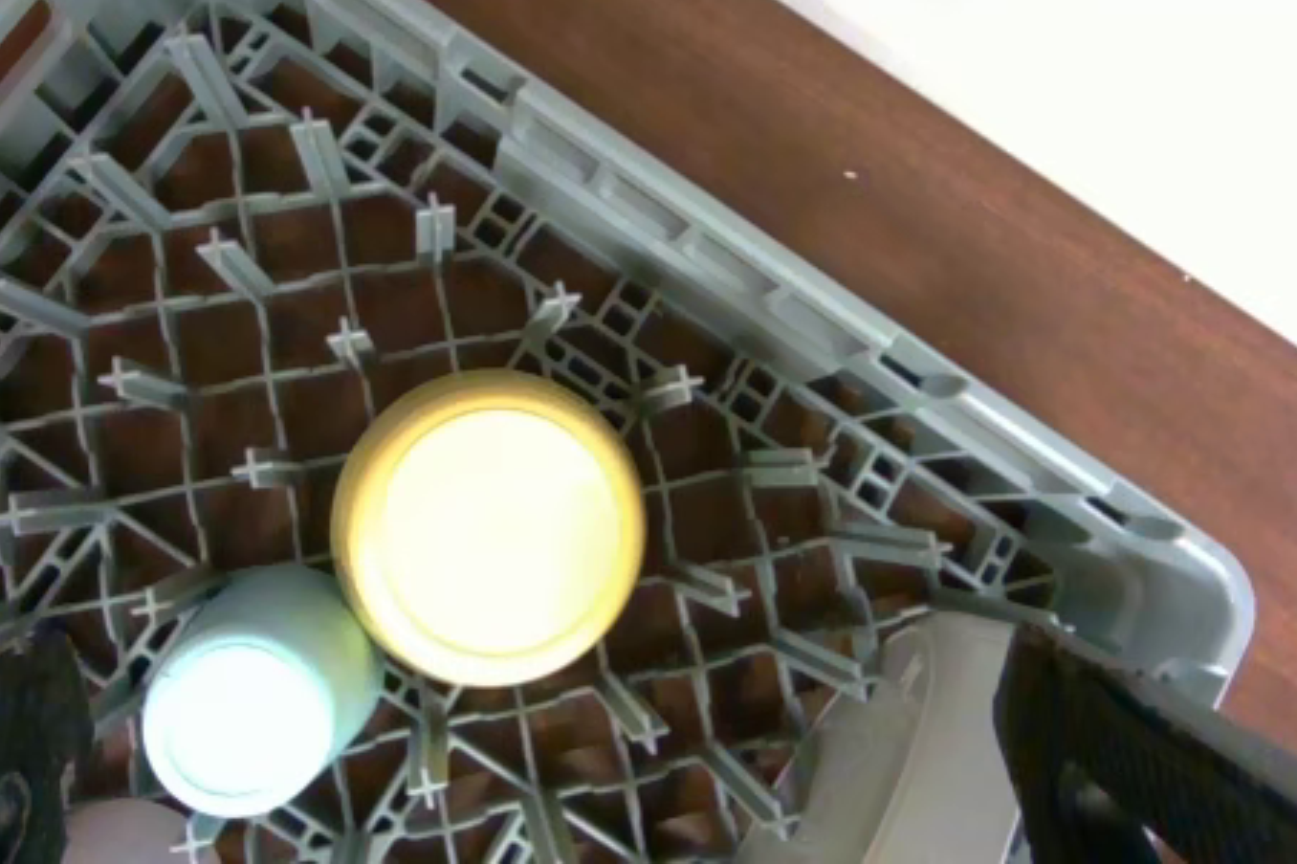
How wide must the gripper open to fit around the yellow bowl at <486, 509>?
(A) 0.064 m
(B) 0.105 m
B
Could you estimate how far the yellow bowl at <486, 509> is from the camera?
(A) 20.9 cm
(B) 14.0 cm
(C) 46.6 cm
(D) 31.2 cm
D
